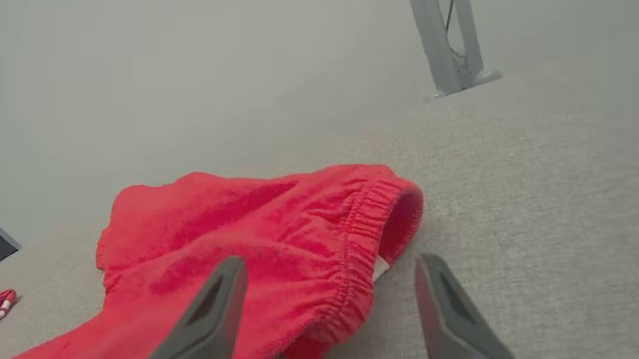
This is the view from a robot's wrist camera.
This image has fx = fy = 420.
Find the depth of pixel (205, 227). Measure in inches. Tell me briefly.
About 10.4 inches from the camera.
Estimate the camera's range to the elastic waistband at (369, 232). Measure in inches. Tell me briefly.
Maybe 6.4 inches.
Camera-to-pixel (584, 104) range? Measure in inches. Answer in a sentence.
The camera is 9.9 inches from pixel (584, 104).
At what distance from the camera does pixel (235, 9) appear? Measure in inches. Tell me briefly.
About 23.0 inches from the camera.
